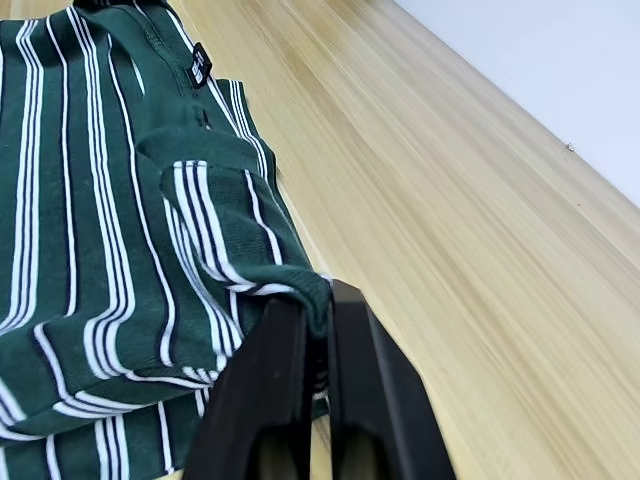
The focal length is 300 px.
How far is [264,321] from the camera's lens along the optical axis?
0.072 m

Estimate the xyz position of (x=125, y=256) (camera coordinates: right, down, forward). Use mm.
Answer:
(-98, 0, 154)

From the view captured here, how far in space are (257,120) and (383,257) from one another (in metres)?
0.175

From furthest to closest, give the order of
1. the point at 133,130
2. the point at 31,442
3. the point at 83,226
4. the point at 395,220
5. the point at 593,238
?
the point at 593,238 > the point at 395,220 > the point at 133,130 > the point at 83,226 > the point at 31,442

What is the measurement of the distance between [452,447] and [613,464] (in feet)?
0.413

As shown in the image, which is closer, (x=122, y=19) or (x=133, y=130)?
(x=133, y=130)

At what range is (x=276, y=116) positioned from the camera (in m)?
0.301

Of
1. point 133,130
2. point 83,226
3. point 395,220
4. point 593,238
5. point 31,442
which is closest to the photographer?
point 31,442

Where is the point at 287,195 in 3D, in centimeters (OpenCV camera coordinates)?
(-2.5, -4.8, 23.8)

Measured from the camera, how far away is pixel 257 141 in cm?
25.5

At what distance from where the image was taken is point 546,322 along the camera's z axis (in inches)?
10.04

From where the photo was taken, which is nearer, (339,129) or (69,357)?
(69,357)

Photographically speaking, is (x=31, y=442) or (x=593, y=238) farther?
(x=593, y=238)

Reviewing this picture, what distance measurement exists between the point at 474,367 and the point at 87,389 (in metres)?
0.212

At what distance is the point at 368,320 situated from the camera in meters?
0.073

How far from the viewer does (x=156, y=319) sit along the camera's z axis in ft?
0.439

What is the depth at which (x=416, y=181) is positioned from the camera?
32.0 cm

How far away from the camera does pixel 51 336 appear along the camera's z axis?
117 mm

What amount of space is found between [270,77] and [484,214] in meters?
0.282

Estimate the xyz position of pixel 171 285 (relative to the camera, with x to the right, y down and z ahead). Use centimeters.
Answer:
(-7.2, 1.4, 14.7)

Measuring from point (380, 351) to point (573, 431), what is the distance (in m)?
0.222

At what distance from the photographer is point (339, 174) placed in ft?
0.920

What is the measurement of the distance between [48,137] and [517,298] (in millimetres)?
364
